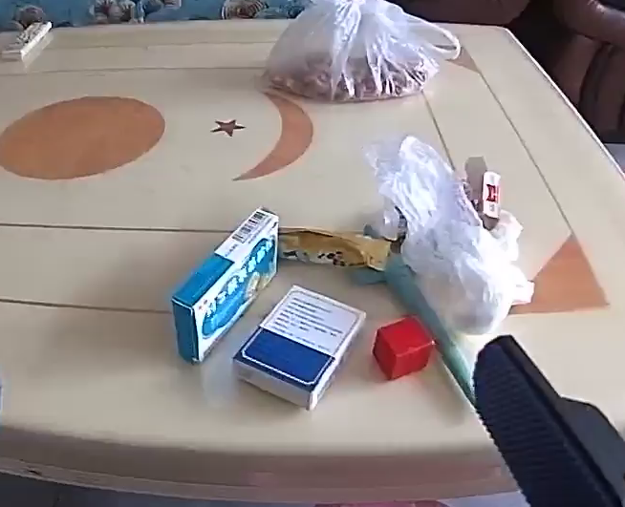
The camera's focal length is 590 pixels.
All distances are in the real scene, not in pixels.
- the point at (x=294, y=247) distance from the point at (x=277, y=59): 34.8 cm
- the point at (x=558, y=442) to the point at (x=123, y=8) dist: 141.4 cm
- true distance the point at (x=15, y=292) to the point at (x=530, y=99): 67.0 cm
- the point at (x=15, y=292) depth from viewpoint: 45.0 cm
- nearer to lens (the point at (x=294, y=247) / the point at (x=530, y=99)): the point at (x=294, y=247)
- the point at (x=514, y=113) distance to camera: 71.7 cm
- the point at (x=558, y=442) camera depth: 8.7 cm
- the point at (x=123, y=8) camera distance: 126.4 cm
